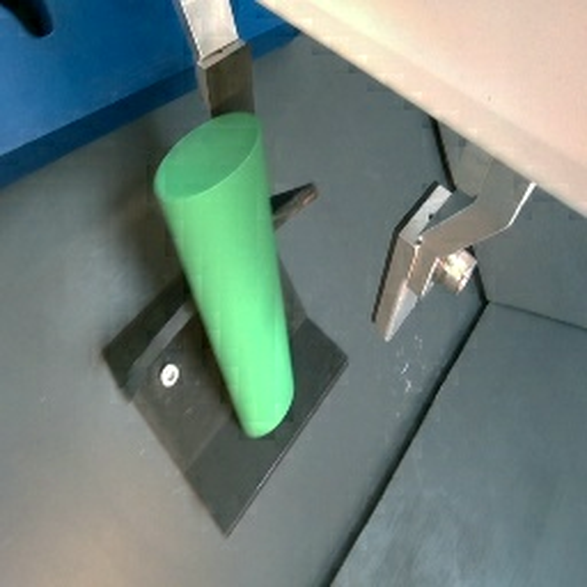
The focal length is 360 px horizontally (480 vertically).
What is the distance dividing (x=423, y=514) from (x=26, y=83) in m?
0.352

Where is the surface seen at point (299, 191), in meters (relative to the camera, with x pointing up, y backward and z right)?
(0.041, -0.192, 0.007)

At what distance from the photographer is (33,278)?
0.186m

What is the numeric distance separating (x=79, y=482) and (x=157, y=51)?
179mm

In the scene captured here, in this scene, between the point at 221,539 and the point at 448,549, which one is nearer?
the point at 221,539

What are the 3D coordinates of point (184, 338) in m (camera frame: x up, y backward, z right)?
(-0.021, -0.223, -0.064)

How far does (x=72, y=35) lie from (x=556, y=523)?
43.8 centimetres

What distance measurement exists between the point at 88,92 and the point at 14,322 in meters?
0.098

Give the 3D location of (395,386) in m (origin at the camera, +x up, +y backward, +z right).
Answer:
(-0.067, -0.340, 0.104)

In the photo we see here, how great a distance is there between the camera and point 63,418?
19.5cm

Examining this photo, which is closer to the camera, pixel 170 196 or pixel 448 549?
pixel 170 196

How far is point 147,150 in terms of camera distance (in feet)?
0.705

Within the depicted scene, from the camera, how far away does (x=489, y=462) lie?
334 millimetres

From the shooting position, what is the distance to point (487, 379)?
0.367 m

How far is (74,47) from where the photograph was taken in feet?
0.495

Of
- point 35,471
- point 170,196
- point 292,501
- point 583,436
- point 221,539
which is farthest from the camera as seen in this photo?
point 583,436

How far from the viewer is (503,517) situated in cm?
31.5

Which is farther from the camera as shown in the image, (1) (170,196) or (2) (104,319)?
(2) (104,319)

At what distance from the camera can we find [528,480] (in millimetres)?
329

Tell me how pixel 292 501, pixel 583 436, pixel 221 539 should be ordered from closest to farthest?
pixel 221 539 < pixel 292 501 < pixel 583 436

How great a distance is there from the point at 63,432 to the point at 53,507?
31 mm

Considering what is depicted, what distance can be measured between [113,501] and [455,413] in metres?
0.303

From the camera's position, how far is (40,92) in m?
0.145
